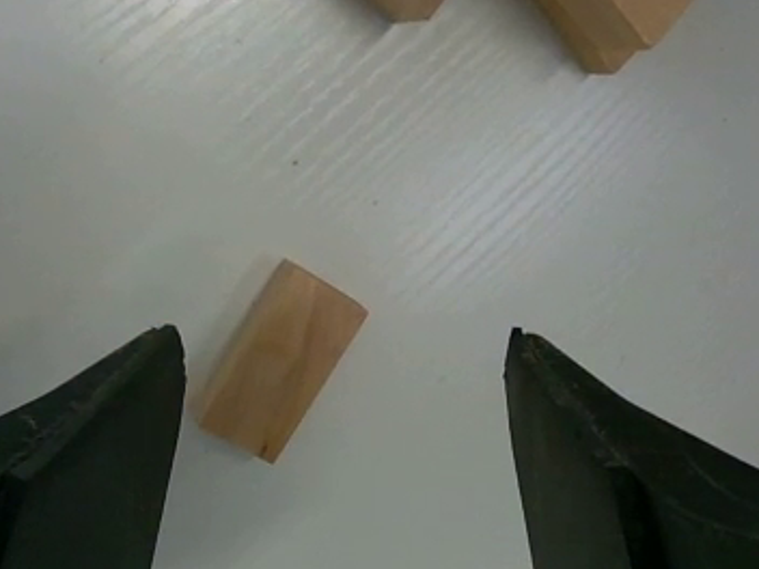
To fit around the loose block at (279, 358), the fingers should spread 3 centimeters.
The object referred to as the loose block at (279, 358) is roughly 5 centimeters long.
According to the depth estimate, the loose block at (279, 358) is 23 centimeters from the camera.
